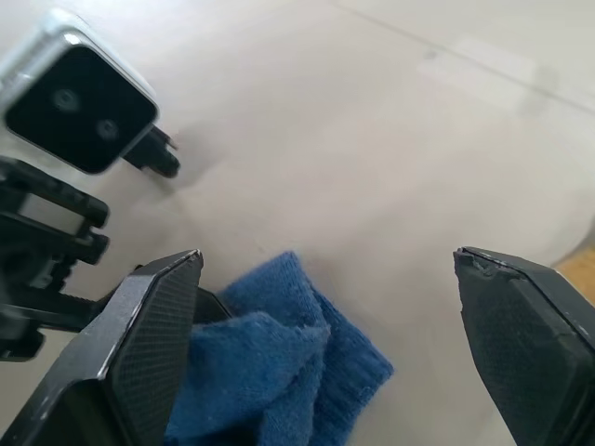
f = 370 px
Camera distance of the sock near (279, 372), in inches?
~4.2 in
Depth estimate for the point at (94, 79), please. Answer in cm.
~13.8 cm
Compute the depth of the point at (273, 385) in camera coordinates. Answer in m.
~0.109 m
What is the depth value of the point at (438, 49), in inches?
~10.6 in
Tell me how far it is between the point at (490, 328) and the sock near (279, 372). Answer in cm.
~5.9 cm
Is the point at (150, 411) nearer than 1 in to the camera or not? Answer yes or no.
no
